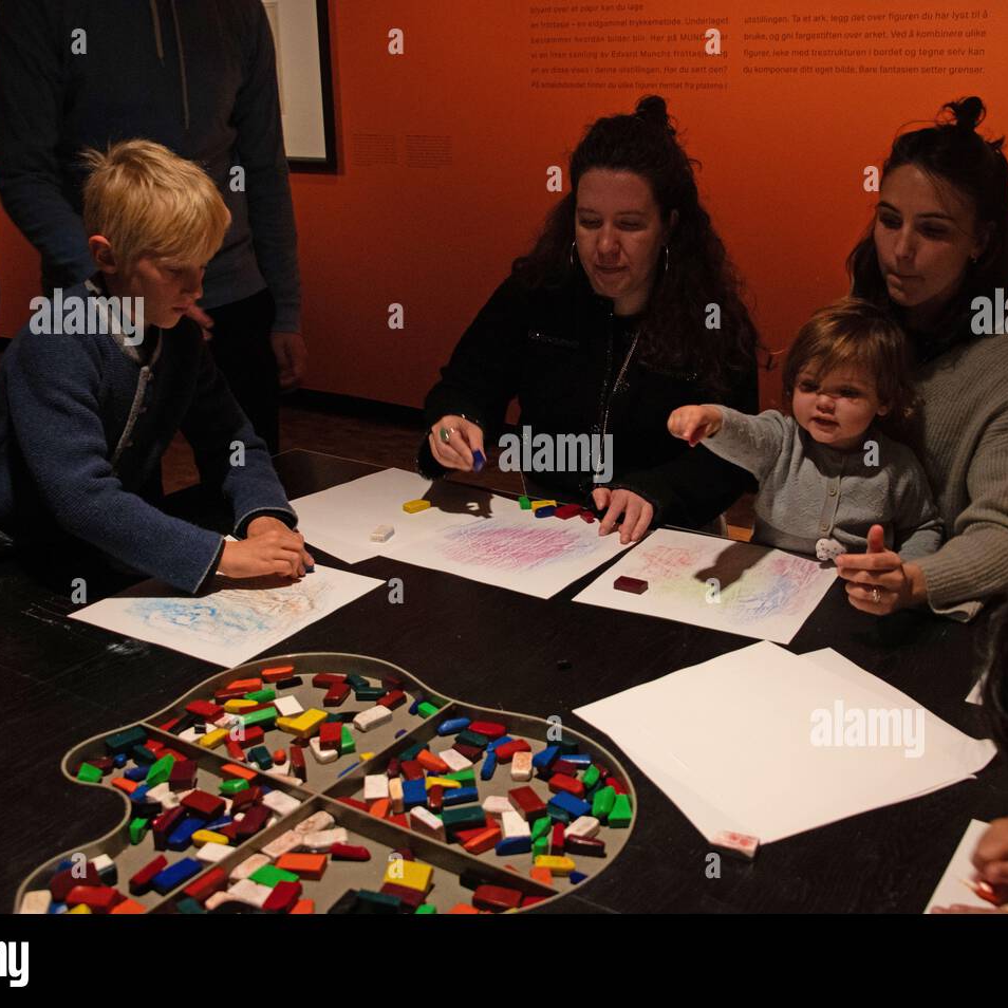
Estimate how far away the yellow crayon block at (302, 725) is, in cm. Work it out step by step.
Endpoints: (278, 728), (328, 715)
True size: about 6.1 cm
Size in pixels = sqrt((328 - 278)^2 + (728 - 715)^2) = 52 px
Focal length: about 1060 px
Depth = focal length * true size / size in pixels = 1060 * 6.1 / 52 = 124.3 cm
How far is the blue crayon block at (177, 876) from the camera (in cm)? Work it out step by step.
Endpoints: (152, 890), (200, 861)
True size: about 5.2 cm
Size in pixels = sqrt((200 - 152)^2 + (890 - 861)^2) = 56 px
Depth = focal length * true size / size in pixels = 1060 * 5.2 / 56 = 98.4 cm
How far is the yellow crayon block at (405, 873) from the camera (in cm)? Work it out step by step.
Endpoints: (385, 870), (432, 881)
True size: about 4.6 cm
Size in pixels = sqrt((432 - 385)^2 + (881 - 870)^2) = 48 px
Depth = focal length * true size / size in pixels = 1060 * 4.6 / 48 = 101.6 cm
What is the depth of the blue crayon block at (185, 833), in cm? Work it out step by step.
Endpoints: (195, 817), (173, 850)
True size: about 4.0 cm
Size in pixels = sqrt((195 - 173)^2 + (850 - 817)^2) = 40 px
Depth = focal length * true size / size in pixels = 1060 * 4.0 / 40 = 106.0 cm
